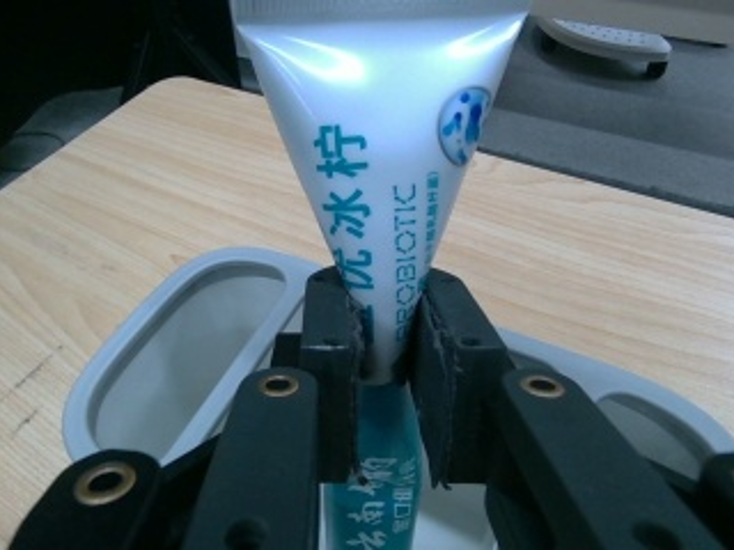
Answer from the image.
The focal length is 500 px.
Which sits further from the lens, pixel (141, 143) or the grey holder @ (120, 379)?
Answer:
pixel (141, 143)
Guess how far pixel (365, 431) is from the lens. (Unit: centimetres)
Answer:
It's about 9.6 cm away.
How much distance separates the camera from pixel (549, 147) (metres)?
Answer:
Somewhere near 1.347 m.
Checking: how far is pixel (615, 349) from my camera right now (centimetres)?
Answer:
It's 26.2 cm away.
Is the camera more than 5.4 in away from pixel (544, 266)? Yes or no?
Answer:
Yes.
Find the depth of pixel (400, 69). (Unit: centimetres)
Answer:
6.8 cm from the camera.
